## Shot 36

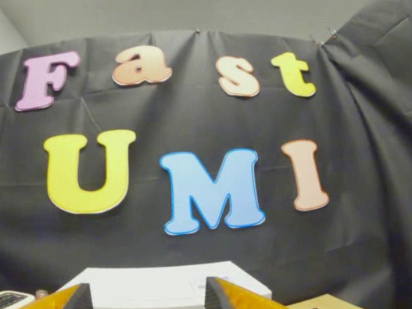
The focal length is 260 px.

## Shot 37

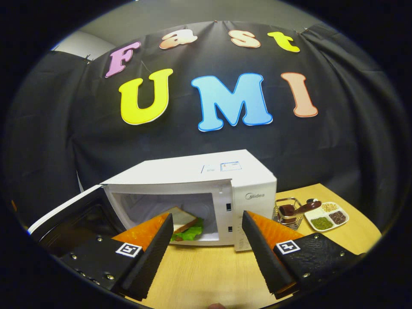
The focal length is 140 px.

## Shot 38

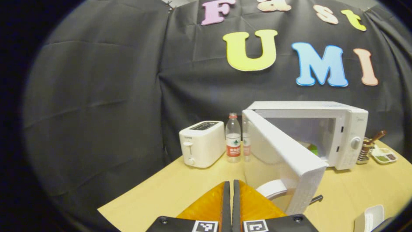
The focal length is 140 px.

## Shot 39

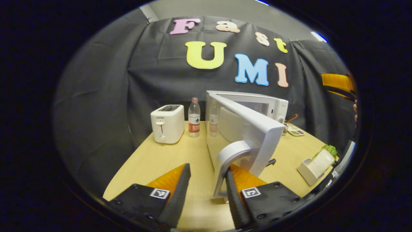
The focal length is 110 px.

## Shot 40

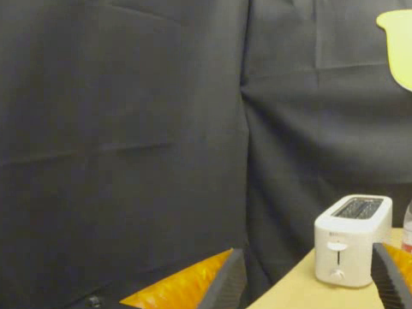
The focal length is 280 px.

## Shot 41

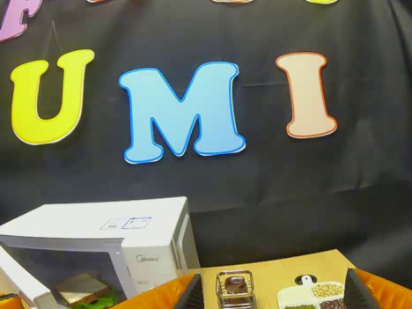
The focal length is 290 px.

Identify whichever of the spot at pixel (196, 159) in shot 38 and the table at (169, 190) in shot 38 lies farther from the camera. the spot at pixel (196, 159) in shot 38
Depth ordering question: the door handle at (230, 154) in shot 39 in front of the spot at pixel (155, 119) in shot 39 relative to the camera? yes
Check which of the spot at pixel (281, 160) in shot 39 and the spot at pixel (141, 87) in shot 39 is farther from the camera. the spot at pixel (141, 87) in shot 39
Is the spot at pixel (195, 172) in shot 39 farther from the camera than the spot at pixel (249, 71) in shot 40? no
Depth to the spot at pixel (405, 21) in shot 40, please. 58.7 centimeters
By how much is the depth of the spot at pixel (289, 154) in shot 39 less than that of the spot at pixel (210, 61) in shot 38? 48.0 centimeters
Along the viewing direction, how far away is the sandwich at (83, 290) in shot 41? 49.7 centimeters
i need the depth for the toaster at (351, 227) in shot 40 44.5 centimeters
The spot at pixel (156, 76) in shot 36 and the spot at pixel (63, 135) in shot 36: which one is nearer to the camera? the spot at pixel (63, 135) in shot 36
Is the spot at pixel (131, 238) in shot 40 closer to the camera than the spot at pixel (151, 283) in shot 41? no
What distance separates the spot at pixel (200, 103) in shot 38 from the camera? 91.1 centimeters
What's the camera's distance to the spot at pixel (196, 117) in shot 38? 95.2 centimeters
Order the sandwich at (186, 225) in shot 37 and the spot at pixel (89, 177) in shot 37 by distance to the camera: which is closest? the sandwich at (186, 225) in shot 37
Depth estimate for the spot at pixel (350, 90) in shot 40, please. 73.0 centimeters
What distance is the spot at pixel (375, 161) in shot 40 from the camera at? 70.4 centimeters
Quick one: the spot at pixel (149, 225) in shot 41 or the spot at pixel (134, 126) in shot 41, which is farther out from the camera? the spot at pixel (134, 126) in shot 41
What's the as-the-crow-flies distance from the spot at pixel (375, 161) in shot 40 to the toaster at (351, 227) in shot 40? 37.7 centimeters
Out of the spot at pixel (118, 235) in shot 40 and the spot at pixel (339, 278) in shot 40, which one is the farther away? the spot at pixel (118, 235) in shot 40
